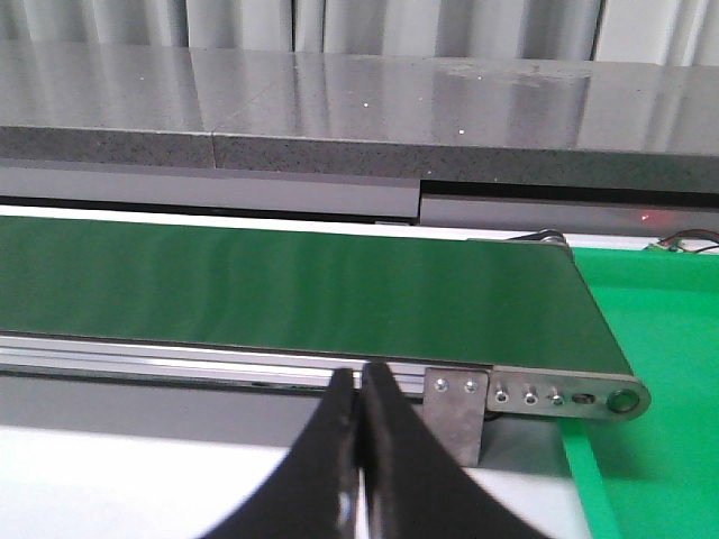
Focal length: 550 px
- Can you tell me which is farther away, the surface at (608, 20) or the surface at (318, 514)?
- the surface at (608, 20)
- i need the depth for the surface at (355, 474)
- about 3.1 in
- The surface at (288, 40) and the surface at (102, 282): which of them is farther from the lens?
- the surface at (288, 40)
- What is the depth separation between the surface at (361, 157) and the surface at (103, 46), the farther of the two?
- about 21.0 in
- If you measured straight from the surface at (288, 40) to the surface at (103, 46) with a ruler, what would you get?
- about 14.6 in
